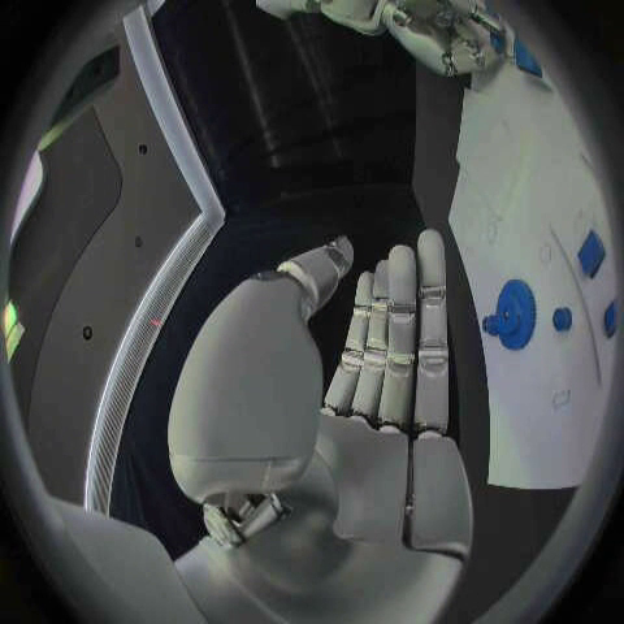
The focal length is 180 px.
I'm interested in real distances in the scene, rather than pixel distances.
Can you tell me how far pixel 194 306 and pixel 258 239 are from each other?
52.2 centimetres

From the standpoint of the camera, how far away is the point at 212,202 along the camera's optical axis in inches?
46.51

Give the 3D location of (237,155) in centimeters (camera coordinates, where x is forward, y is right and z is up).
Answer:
(95.9, -52.7, 86.9)

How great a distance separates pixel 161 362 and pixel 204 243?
77.5 centimetres

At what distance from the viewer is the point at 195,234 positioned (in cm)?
112.6

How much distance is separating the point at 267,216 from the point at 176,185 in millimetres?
752

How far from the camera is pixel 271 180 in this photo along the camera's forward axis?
1061 millimetres

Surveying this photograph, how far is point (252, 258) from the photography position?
95.7 cm

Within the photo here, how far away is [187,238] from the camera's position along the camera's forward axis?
1081mm

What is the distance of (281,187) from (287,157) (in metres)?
0.194

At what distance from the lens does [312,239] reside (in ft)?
2.827

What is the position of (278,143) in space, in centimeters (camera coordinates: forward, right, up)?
(86.1, -21.1, 81.7)

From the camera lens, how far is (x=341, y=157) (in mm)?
834

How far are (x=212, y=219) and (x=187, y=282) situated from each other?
468 millimetres

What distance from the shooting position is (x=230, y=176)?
1085 millimetres

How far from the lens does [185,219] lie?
3.478ft

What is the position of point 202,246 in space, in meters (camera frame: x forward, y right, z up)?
(1.180, -0.874, 0.420)

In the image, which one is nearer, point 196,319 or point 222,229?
point 196,319

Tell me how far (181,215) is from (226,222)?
0.378 metres
